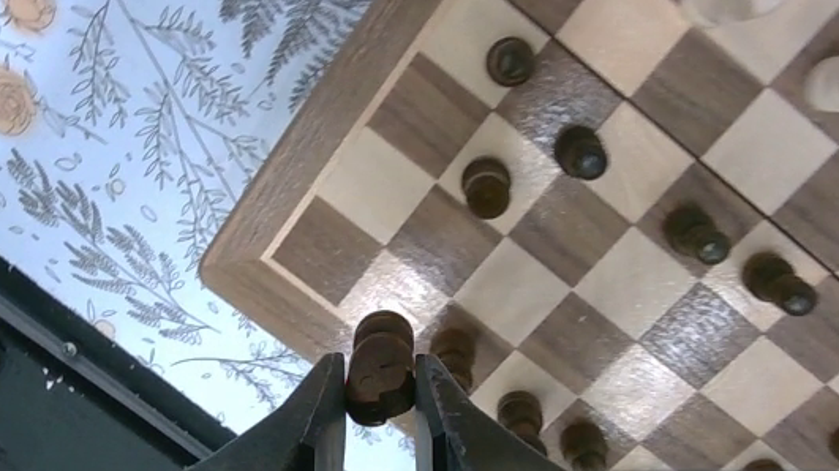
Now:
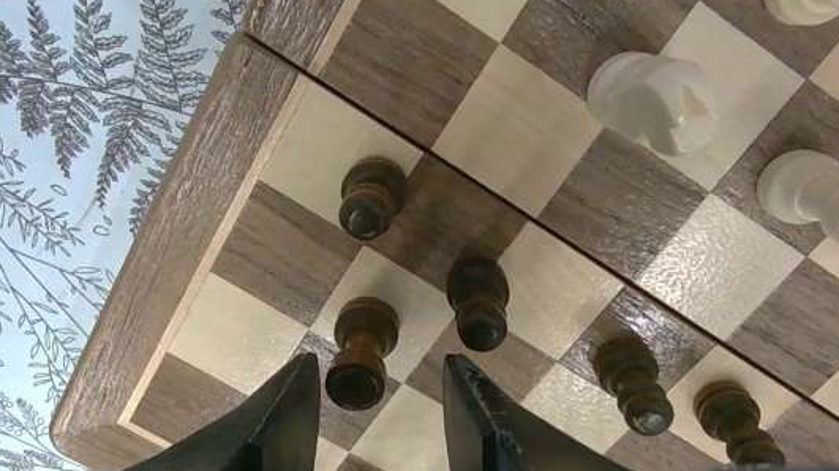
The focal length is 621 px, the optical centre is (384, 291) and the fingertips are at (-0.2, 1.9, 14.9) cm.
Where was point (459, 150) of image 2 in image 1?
[576, 39]
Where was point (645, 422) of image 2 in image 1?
[706, 252]
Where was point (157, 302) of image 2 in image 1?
[317, 149]
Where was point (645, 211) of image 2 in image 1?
[714, 98]
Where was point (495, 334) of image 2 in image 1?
[601, 163]
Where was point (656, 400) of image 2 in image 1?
[716, 237]
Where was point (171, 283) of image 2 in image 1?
[332, 133]
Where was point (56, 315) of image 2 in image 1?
[211, 177]
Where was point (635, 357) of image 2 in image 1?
[699, 217]
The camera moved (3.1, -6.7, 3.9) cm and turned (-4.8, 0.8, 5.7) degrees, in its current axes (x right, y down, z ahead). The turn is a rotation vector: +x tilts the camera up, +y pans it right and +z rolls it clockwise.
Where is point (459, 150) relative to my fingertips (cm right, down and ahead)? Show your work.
Same point in image 1: (576, 39)
Lens distortion: small
Without the rotation = (576, 39) rotated by (4.8, -0.8, -5.7) degrees = (545, -41)
Parallax in y = -41 - 150 = -191 px
Pixels from centre = -41 - 291 = -332 px
Depth = (focal length · move down - pixels from centre · move ahead) / parallax = (621 · (-6.7) - (-332) · 3.9) / (-191) = (-4160.7 - (-1294.8)) / (-191) = -2865.9 / (-191) = 15.0 cm
Right of the camera = (x - centre x) · depth / focal length = (459 - 384) · 15.0 / 621 = 1.8 cm
Down from the camera = (y - centre y) · depth / focal length = (150 - 291) · 15.0 / 621 = -3.4 cm
From the fingertips = (right, down, depth) - fingertips = (1.8, -3.4, 15.0) - (-0.2, 1.9, 14.9) = (2.0, -5.3, 0.1) cm
Between the fingers? no
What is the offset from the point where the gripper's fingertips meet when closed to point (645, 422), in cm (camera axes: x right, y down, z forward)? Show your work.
Same point in image 1: (706, 252)
Lens distortion: small
Without the rotation = (706, 252) rotated by (4.8, -0.8, -5.7) degrees = (690, 168)
Parallax in y = 168 - 422 = -254 px
Pixels from centre = 168 - 291 = -123 px
Depth = (focal length · move down - pixels from centre · move ahead) / parallax = (621 · (-6.7) - (-123) · 3.9) / (-254) = (-4160.7 - (-479.7)) / (-254) = -3681 / (-254) = 14.5 cm
Right of the camera = (x - centre x) · depth / focal length = (645 - 384) · 14.5 / 621 = 6.1 cm
Down from the camera = (y - centre y) · depth / focal length = (422 - 291) · 14.5 / 621 = 3.1 cm
From the fingertips = (right, down, depth) - fingertips = (6.1, 3.1, 14.5) - (-0.2, 1.9, 14.9) = (6.3, 1.2, -0.4) cm
Between the fingers? no
